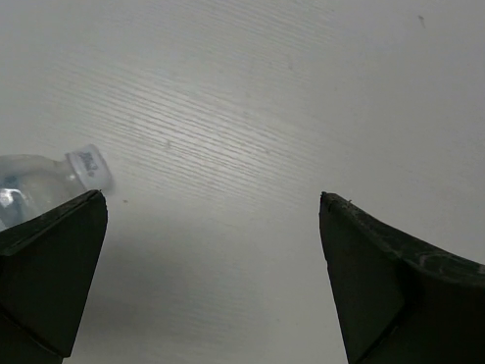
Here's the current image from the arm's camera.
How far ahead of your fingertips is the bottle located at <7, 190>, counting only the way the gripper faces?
1.5 inches
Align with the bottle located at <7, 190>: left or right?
left
